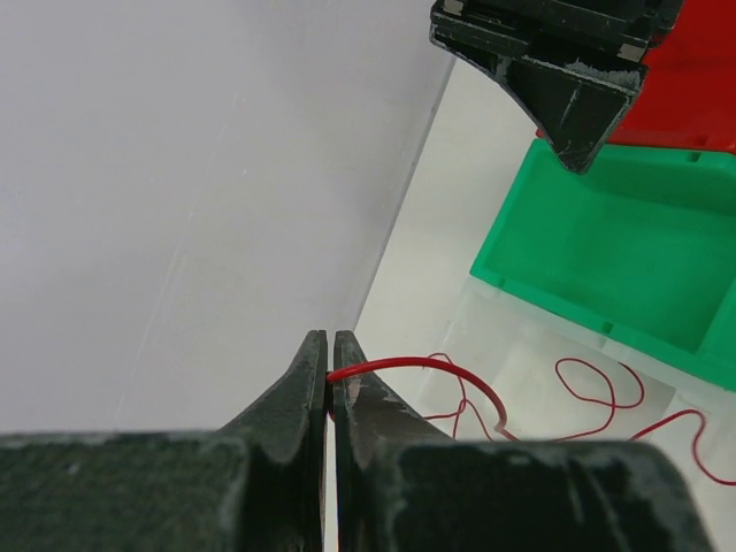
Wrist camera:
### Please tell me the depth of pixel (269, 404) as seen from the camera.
3.5 inches

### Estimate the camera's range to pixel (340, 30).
23.2 inches

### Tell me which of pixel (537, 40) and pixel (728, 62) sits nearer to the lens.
pixel (537, 40)

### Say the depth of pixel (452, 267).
21.2 inches

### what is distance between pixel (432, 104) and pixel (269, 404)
25.4 inches

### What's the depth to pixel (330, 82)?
23.4 inches

